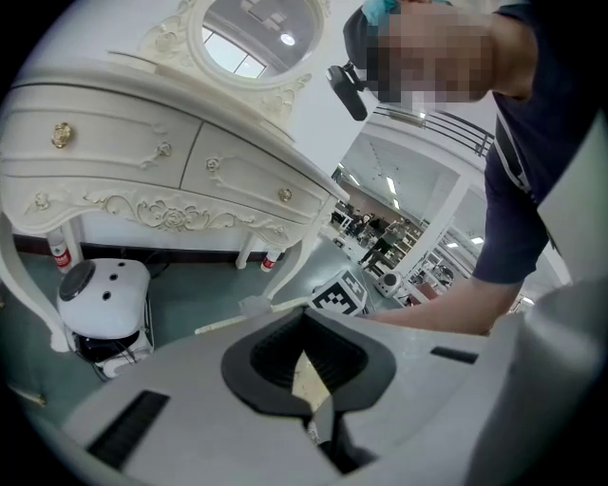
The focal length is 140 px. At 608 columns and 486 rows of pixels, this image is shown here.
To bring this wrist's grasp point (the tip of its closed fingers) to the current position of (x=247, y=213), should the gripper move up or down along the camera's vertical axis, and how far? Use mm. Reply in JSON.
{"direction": "up", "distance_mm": 112}

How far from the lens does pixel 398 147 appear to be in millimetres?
2296

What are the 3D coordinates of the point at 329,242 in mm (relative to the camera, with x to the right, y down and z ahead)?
(518, 62, 2801)

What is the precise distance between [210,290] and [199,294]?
6.4cm

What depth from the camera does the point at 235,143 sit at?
0.204 meters

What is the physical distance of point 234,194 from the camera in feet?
0.863

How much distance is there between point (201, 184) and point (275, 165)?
144 millimetres

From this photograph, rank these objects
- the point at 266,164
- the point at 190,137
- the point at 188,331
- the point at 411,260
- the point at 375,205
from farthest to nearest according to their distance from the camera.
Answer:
the point at 375,205, the point at 411,260, the point at 188,331, the point at 266,164, the point at 190,137

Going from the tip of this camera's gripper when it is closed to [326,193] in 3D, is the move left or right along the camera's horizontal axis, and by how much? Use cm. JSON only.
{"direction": "right", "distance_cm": 6.2}

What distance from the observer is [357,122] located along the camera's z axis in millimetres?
820

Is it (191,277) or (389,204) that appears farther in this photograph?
(389,204)

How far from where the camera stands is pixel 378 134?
7.959 ft

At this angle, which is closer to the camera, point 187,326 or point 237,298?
point 187,326

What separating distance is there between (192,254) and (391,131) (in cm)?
368.0

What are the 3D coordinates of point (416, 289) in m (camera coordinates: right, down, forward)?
(2.114, 0.929, 2.181)

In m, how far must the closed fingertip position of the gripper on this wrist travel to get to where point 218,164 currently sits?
0.259

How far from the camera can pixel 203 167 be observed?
0.648 feet

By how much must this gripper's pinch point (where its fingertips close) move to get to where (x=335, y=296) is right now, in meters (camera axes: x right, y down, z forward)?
(0.041, 0.033, 0.093)

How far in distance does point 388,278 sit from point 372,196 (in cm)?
441.5

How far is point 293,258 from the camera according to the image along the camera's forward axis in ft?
1.936

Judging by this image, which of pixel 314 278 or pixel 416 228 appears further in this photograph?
pixel 416 228

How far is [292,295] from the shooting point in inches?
41.68

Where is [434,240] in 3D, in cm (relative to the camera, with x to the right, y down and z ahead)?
(200.4, 1.9, 173.1)

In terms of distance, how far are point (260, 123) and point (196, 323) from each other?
870mm

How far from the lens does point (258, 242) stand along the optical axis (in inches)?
39.75

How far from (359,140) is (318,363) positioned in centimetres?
458.7

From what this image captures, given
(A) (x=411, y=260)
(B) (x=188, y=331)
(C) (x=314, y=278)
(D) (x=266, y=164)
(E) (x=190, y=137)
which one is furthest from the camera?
(A) (x=411, y=260)
